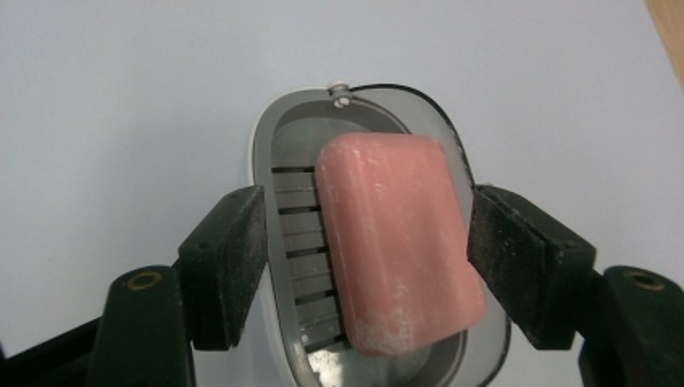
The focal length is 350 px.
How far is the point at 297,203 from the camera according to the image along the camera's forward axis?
0.390 ft

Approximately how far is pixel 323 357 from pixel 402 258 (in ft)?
0.133

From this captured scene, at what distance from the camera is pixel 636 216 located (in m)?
0.194

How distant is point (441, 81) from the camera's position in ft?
0.684

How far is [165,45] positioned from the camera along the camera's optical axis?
202 mm

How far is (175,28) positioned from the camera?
8.09 inches

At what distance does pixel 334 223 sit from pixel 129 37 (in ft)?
0.597

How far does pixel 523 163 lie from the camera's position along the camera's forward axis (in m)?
0.198

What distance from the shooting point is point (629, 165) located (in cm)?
20.2

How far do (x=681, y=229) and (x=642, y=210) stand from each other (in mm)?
22

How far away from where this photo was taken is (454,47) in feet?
0.709

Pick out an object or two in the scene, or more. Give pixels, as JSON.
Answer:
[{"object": "white oval soap dish", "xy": [262, 144]}]

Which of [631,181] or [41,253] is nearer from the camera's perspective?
[41,253]

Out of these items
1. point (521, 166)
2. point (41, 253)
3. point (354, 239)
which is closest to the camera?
point (354, 239)

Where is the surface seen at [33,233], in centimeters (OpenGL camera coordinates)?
(-14.9, -1.9, -16.8)

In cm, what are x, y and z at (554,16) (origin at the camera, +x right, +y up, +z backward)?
(14.0, 11.6, -22.8)

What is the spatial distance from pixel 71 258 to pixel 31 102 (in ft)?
0.297

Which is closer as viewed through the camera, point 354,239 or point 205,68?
point 354,239
